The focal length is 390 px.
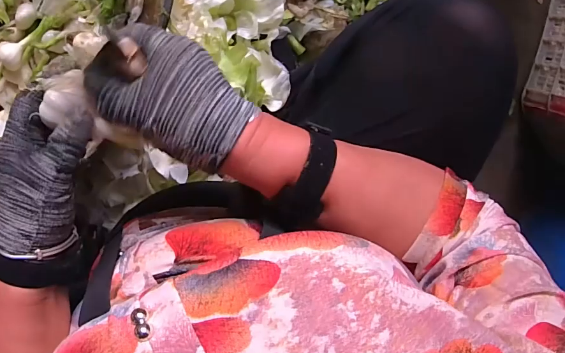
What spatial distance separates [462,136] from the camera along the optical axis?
0.314 m

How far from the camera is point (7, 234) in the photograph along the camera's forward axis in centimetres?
22.3

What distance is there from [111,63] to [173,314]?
0.541 ft

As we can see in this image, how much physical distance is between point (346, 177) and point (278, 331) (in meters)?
0.121

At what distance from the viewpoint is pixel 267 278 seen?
0.209 m

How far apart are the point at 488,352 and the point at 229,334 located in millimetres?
134

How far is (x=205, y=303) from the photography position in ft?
0.671

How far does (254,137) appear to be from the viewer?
258 millimetres

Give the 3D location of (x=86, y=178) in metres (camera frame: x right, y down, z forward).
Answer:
(-0.287, 0.005, 0.529)

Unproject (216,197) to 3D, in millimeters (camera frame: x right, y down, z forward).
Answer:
(-58, 18, 342)

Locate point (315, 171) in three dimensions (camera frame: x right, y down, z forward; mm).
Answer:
(23, -4, 269)

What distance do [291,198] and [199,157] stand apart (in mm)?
72

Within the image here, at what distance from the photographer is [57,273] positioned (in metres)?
0.264

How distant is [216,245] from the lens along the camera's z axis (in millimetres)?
279

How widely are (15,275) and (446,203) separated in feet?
1.058

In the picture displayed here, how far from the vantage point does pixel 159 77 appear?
0.774 feet

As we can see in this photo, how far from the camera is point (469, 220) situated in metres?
0.275

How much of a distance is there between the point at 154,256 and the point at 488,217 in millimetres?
259
